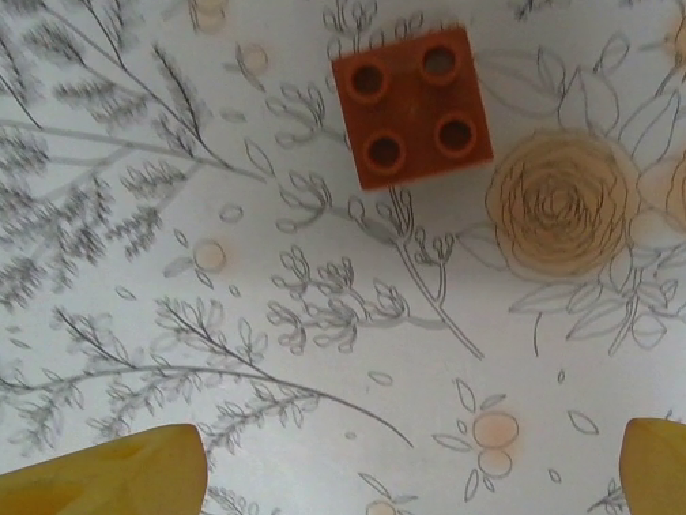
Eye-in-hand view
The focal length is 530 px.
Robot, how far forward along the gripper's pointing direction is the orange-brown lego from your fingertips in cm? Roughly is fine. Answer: 5
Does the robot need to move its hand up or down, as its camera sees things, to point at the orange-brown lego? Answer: up
